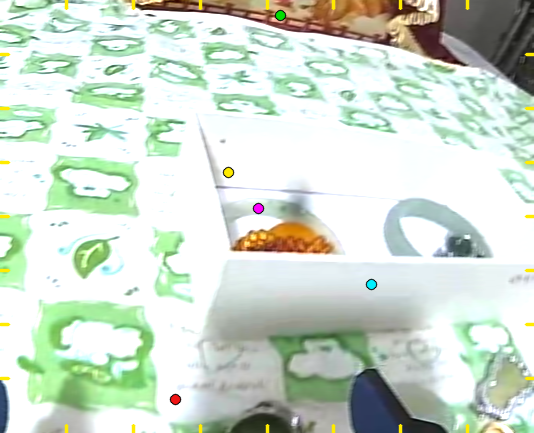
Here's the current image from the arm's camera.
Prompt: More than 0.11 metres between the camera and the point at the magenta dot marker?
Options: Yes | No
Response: Yes

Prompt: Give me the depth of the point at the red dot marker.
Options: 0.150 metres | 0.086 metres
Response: 0.150 metres

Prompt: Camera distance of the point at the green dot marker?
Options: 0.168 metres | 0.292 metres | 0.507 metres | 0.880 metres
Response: 0.507 metres

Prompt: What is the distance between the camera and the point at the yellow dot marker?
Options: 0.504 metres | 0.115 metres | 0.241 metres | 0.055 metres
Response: 0.241 metres

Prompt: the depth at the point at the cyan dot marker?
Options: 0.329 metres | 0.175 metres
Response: 0.175 metres

